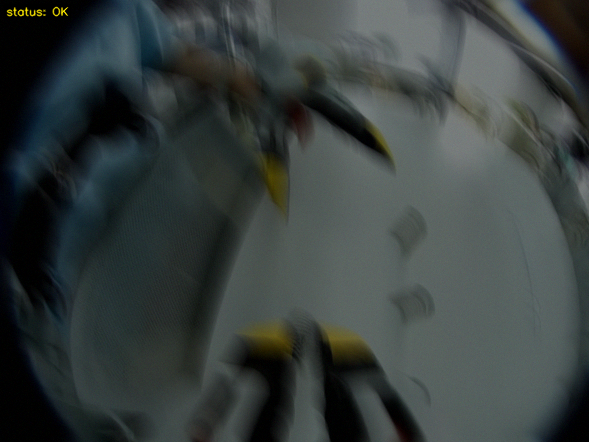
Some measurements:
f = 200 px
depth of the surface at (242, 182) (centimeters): 31.3
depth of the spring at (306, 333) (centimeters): 10.7
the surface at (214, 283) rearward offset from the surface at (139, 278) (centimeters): 9.3
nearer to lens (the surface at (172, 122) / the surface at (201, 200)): surface at (201, 200)
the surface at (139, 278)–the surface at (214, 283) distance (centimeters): 11.5
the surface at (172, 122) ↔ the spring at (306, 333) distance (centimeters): 187.6
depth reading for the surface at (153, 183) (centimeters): 19.2
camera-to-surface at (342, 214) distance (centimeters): 27.3
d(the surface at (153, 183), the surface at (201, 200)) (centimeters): 7.9
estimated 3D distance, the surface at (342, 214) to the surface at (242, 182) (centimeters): 17.4
